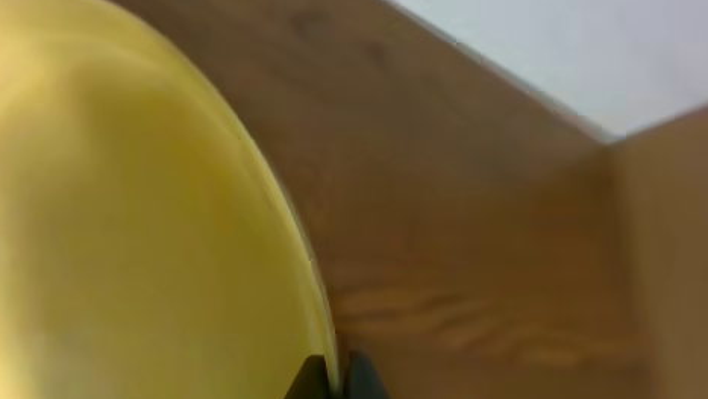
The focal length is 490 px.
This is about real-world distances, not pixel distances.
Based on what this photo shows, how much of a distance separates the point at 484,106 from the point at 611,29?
159 millimetres

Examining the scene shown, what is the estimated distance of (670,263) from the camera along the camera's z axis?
64.7cm

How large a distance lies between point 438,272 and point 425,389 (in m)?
0.106

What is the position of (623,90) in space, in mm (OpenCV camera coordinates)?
(353, -143, 664)

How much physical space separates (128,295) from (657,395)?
2.264ft

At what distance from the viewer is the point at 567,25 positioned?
22.34 inches

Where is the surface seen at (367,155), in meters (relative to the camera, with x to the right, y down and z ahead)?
(0.011, -0.039, 0.444)

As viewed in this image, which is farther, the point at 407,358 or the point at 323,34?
the point at 323,34

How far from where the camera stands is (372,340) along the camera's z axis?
1.248ft

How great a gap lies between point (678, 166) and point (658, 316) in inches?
7.97

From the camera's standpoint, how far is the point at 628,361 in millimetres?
620

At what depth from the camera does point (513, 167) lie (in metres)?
0.595

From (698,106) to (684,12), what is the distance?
0.629 feet

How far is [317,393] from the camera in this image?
0.245 feet

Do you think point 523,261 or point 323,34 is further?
point 523,261

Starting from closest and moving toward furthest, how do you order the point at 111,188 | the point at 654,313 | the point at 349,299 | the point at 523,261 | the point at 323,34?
1. the point at 111,188
2. the point at 349,299
3. the point at 323,34
4. the point at 523,261
5. the point at 654,313

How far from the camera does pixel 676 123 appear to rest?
2.286ft

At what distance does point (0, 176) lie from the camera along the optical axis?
0.426 ft

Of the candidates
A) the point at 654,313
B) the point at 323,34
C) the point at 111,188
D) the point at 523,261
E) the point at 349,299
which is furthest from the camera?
the point at 654,313

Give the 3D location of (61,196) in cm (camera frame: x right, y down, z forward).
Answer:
(-7.8, -0.1, 12.6)

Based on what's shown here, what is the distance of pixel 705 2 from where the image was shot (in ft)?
1.739

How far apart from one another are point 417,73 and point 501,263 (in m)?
0.219

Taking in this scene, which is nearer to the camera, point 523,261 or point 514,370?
point 514,370
